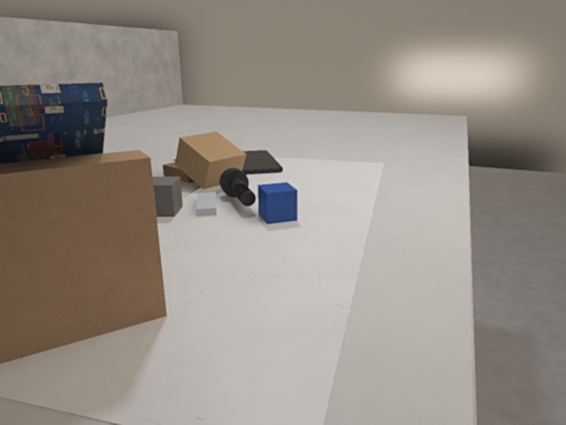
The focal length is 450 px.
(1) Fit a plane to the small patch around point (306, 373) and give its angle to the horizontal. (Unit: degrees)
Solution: 0 degrees
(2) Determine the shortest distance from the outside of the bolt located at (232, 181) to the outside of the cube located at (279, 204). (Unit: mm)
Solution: 5 mm
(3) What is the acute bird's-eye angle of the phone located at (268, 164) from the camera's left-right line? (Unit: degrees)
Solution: 78 degrees
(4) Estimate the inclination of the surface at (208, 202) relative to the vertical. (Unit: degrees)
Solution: 90 degrees
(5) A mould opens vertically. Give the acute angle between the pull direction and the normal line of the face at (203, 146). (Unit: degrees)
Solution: 22 degrees
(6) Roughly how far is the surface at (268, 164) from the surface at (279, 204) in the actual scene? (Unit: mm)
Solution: 264 mm
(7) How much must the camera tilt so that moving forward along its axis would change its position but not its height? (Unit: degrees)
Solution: 19 degrees
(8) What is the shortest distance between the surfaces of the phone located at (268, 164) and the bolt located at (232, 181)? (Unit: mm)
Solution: 100 mm
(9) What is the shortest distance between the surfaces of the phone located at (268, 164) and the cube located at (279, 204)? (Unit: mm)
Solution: 189 mm
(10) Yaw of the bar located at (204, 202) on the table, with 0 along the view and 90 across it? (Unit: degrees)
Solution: 9 degrees
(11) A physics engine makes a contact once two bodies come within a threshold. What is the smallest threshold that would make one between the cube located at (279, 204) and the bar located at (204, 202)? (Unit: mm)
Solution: 51 mm
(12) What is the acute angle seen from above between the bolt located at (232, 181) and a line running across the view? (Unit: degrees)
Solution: 71 degrees
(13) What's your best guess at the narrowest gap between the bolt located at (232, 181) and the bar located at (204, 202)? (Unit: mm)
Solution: 10 mm
